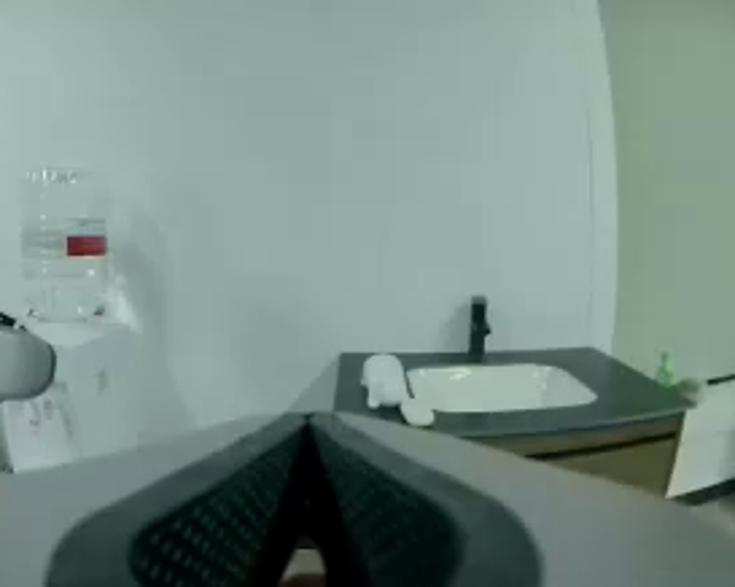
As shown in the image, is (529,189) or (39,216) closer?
(39,216)

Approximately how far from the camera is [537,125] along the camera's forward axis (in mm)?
1105

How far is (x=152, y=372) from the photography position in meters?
1.184

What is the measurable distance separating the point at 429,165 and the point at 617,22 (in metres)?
0.988

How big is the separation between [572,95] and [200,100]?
3.709 ft

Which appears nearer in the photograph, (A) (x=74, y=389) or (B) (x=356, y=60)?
(A) (x=74, y=389)

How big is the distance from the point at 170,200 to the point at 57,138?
1.564 ft

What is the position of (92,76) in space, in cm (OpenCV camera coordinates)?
(-87.4, -66.6, 99.0)

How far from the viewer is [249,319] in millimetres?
1165

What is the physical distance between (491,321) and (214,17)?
4.083ft

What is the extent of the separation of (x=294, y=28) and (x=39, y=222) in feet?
2.957

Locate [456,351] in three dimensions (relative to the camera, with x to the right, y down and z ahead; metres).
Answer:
(0.261, 0.173, 1.221)

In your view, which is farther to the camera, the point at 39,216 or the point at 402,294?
the point at 402,294

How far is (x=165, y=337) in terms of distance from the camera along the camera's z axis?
1163mm

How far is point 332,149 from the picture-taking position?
108.5 centimetres

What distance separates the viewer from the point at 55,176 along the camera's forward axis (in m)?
0.851

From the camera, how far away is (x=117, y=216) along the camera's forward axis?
108.3 cm

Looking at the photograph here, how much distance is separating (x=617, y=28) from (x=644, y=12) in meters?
0.181

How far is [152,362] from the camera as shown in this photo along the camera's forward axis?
1176 millimetres

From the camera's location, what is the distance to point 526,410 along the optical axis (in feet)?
2.806

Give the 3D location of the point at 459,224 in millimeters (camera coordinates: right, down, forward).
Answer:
(264, -190, 1148)
